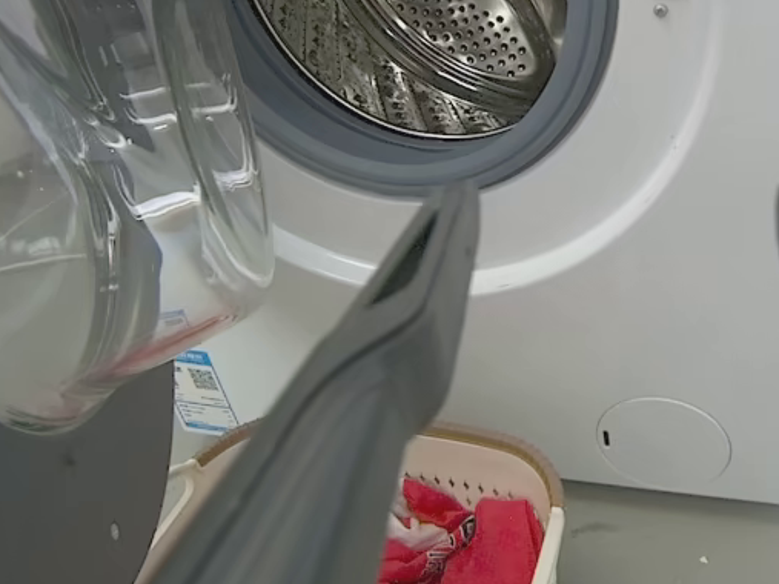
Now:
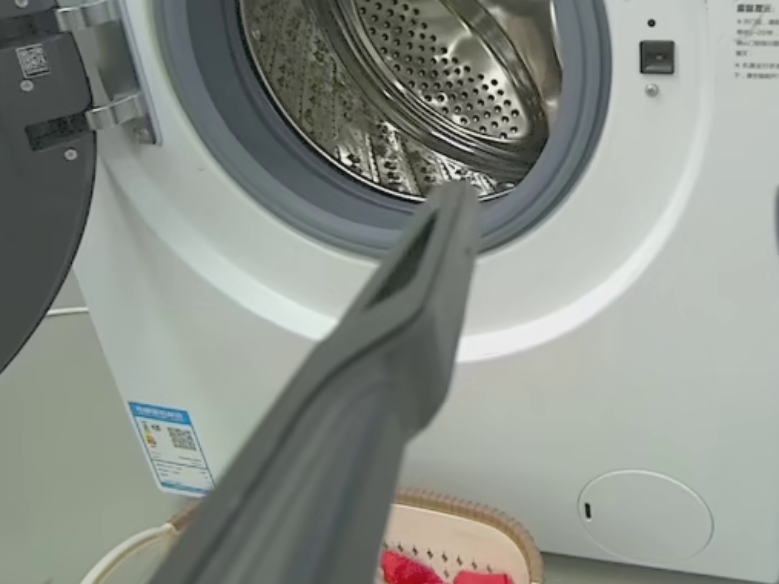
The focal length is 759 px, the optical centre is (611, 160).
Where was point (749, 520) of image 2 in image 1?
[766, 445]
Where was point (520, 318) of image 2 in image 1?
[528, 252]
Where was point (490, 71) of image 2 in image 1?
[496, 8]
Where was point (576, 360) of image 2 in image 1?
[591, 290]
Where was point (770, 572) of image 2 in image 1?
out of view
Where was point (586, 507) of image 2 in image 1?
[604, 435]
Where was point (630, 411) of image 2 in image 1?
[646, 340]
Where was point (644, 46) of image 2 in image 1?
out of view
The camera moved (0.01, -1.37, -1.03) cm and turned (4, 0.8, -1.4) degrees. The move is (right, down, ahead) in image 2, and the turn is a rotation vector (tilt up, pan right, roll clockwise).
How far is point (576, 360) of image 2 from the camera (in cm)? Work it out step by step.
In image 1: (591, 290)
Lens distortion: small
Corrected for the turn = (591, 290) rotated by (-4, -0.8, 1.4) degrees = (576, 345)
Disparity in y = 345 - 360 = -15 px
Pixels from centre = 345 - 160 = 185 px
Depth = (focal length * move down - pixels from centre * move ahead) / disparity = (759 * (-1.37) - 185 * (-1.03)) / (-15) = (-1039.83 - (-190.55)) / (-15) = -849.28 / (-15) = 56.6 cm
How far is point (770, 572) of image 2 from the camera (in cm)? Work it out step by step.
In image 1: out of view, so can't triangulate
Depth ~ 63.6 cm
